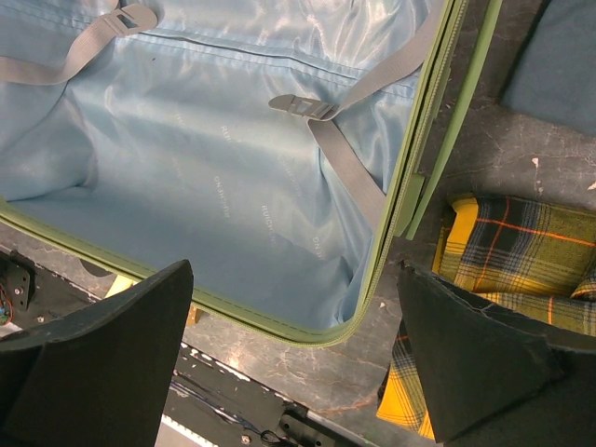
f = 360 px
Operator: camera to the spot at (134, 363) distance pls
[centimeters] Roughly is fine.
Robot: 10 cm
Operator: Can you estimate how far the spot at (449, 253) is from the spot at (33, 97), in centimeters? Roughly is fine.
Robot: 45 cm
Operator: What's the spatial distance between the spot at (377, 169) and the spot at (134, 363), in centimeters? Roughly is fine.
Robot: 24 cm
